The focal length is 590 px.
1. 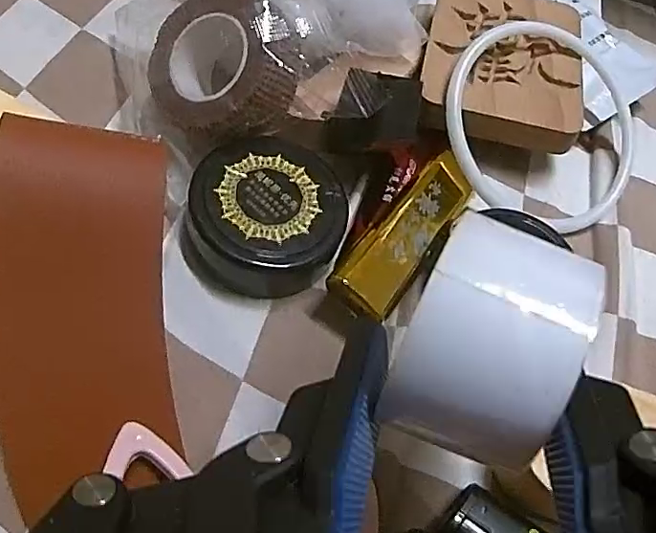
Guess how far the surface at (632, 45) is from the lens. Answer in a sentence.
It's roughly 27.4cm from the lens.
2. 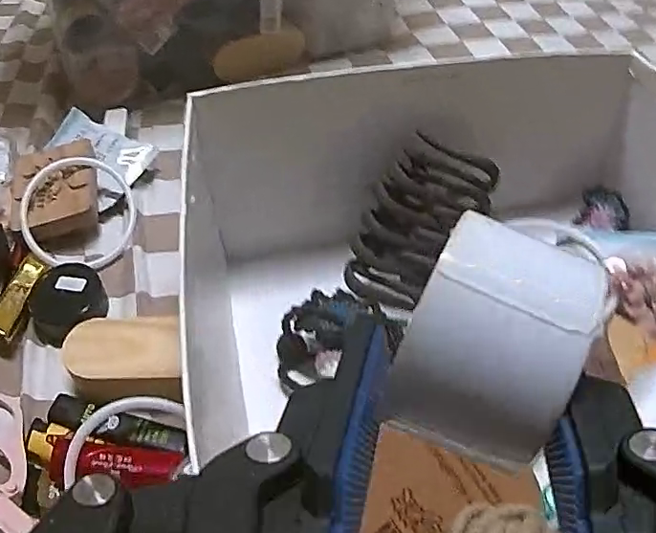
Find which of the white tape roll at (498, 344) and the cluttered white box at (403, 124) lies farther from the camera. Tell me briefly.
Looks like the cluttered white box.
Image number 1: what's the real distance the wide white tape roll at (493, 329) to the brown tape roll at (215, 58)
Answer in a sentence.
I get 12.9cm.
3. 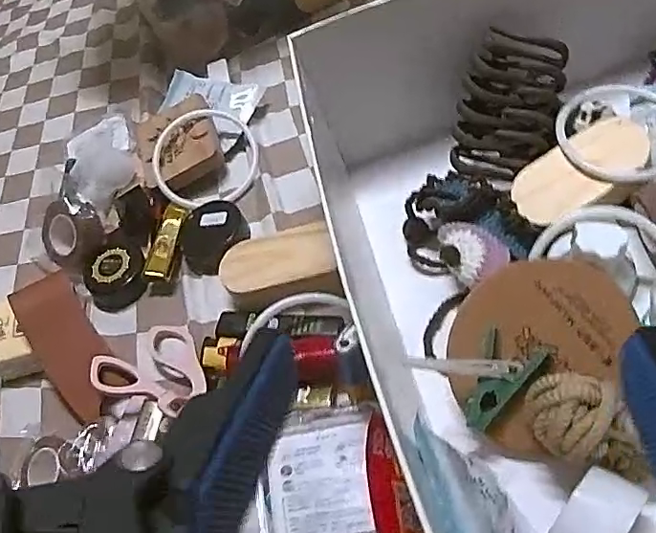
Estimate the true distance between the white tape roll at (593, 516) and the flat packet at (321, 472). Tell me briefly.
Best guess: 13.2cm.
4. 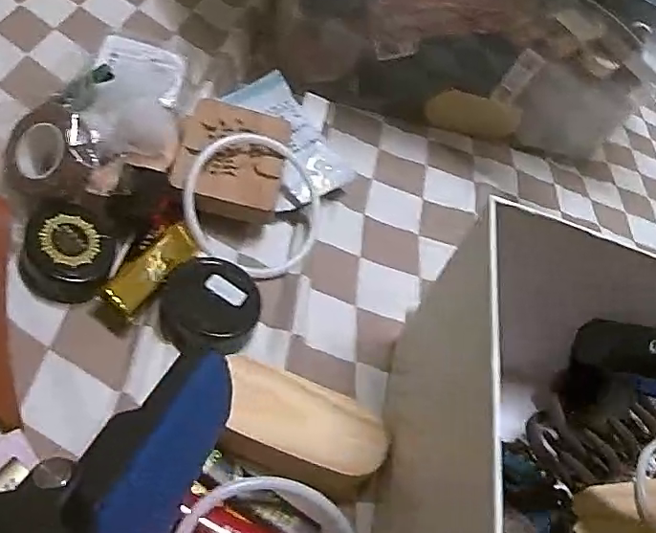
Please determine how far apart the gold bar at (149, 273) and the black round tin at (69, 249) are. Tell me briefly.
About 4.2cm apart.
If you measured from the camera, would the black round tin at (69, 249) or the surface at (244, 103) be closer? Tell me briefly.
Should be the black round tin at (69, 249).
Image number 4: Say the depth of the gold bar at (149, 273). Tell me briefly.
28.4cm from the camera.
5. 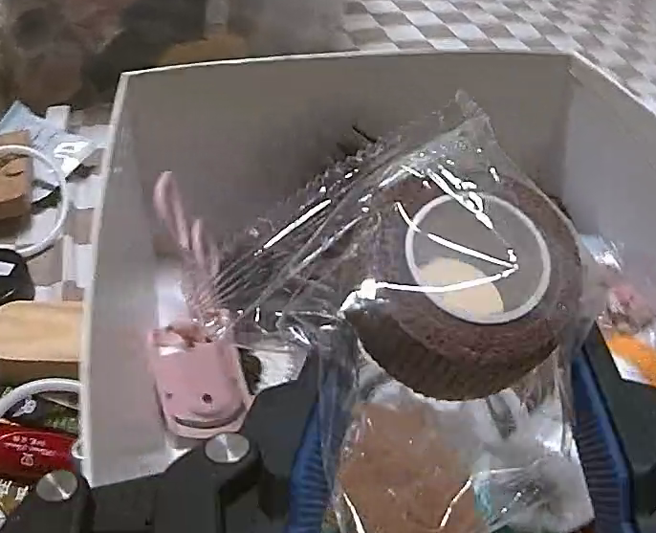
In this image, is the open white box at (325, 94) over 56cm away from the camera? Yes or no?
no
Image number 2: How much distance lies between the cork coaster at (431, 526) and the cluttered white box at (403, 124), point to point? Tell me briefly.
Somewhere around 20.7cm.
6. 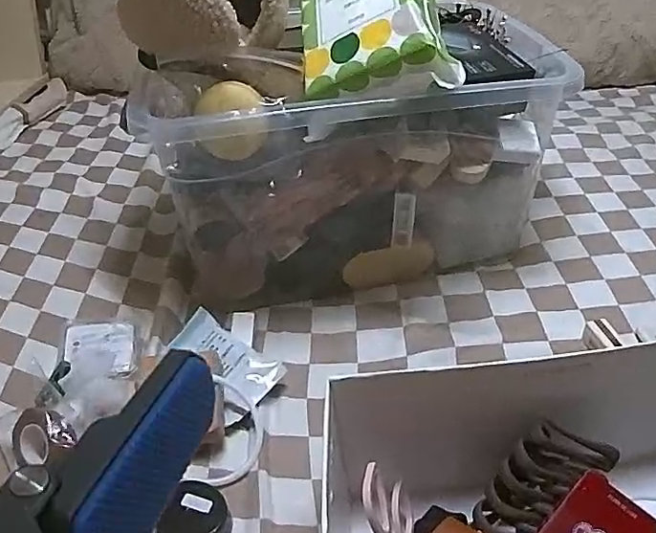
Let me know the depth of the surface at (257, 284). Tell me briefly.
Depth: 53.6cm.
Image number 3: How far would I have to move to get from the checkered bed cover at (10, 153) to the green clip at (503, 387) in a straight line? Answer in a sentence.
I get 53.3cm.
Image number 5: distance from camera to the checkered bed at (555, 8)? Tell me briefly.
Estimated at 71.5cm.
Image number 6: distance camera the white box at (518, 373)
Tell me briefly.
Around 30.2cm.
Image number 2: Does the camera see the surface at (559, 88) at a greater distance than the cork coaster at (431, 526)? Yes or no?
yes
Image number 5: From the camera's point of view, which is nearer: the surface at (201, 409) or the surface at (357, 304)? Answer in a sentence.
It's the surface at (357, 304).
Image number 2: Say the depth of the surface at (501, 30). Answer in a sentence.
I'd say 56.5cm.
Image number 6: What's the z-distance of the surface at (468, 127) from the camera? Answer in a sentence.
The surface at (468, 127) sits about 46.7cm away.
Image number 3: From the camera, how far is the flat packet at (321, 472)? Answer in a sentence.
The depth is 28.3cm.
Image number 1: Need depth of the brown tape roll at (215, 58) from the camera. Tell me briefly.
Close to 17.5cm.
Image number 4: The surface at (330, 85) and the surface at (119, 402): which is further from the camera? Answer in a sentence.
The surface at (330, 85) sits farther back.
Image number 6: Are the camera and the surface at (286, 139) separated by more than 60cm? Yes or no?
no
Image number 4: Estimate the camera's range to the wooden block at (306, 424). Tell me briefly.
About 25.5cm from the camera.
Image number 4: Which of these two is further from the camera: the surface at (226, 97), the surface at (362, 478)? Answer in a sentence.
That's the surface at (226, 97).
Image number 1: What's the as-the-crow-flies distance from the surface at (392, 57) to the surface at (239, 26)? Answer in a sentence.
I'd say 5.9cm.
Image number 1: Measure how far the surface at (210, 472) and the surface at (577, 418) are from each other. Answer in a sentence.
It comes to 5.6cm.
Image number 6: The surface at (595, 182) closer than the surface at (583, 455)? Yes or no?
no
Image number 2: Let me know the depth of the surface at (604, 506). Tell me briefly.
About 7.0cm.
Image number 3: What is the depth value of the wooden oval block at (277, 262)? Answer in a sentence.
It's 35.6cm away.
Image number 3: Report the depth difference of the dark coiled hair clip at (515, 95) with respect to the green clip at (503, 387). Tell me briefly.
7.2cm behind.
